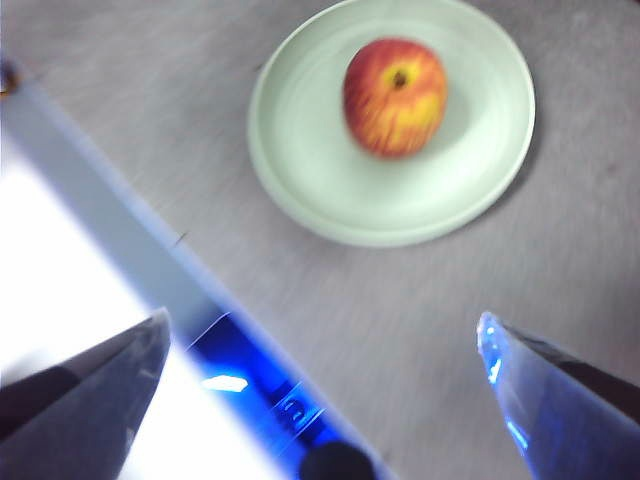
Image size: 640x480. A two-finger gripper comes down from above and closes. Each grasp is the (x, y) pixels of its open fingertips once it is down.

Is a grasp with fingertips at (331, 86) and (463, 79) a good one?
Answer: Yes

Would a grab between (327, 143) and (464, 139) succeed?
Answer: No

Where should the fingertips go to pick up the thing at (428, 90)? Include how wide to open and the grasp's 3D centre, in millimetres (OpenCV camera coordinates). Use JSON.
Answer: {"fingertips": [[326, 112], [461, 97]], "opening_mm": 89, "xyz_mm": [43, -89, 302]}

